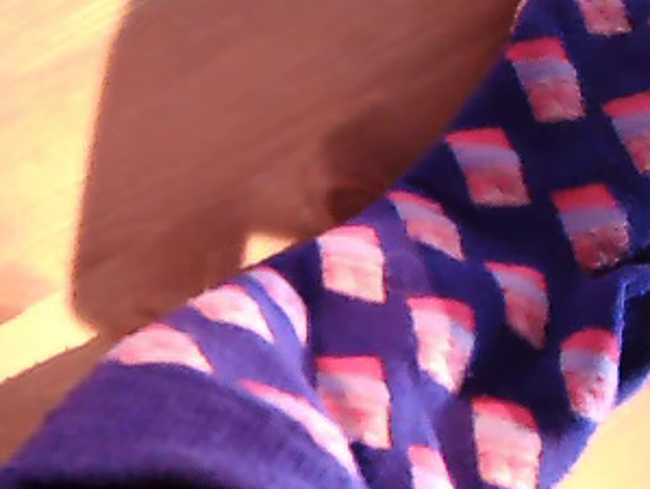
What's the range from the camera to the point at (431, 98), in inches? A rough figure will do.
11 inches
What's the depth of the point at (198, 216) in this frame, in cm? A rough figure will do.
24 centimeters
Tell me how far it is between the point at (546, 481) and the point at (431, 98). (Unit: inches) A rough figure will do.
5 inches
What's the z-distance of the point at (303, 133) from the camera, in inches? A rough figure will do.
10 inches
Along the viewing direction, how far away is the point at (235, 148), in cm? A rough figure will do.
25 centimeters
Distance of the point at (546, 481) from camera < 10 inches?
yes
